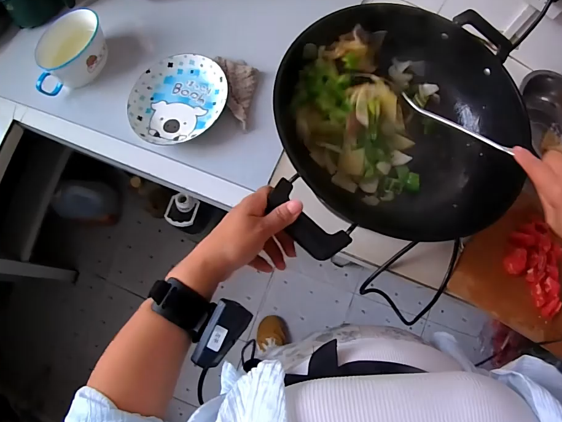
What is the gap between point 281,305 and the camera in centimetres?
129.0

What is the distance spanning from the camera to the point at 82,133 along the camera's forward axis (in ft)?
2.152

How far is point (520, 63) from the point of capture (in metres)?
0.693

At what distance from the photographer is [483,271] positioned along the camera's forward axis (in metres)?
0.590

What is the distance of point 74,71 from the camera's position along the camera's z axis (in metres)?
0.613

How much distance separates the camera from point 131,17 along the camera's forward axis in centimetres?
77.0

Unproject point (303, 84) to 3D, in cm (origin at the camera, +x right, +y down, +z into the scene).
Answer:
(2.6, -17.2, 49.3)

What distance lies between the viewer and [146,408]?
11.57 inches

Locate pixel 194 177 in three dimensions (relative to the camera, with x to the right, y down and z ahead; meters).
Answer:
(-0.146, -0.057, 0.626)

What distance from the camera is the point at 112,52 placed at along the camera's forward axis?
2.435ft

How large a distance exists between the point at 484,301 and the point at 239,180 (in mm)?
469

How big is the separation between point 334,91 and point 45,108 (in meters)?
0.609

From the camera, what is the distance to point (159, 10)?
755 mm

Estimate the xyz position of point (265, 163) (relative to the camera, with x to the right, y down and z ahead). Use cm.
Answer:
(-2.7, -8.2, 64.5)
